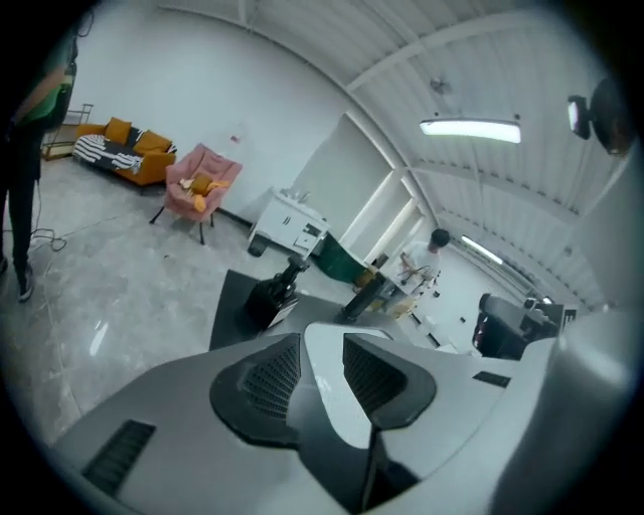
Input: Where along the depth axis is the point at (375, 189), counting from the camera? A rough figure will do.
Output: 10 ft
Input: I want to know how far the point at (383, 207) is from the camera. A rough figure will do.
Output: 11 ft
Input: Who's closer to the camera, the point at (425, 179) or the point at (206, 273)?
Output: the point at (206, 273)
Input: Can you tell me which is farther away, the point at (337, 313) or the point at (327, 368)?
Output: the point at (337, 313)
